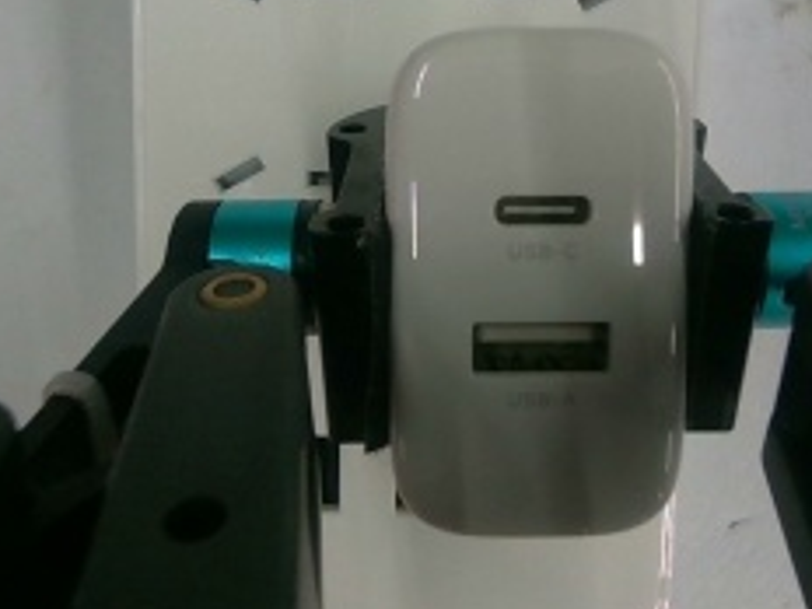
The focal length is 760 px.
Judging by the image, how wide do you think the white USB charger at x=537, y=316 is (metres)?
0.028
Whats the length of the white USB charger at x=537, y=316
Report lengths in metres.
0.050
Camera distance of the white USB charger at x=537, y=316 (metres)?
0.074
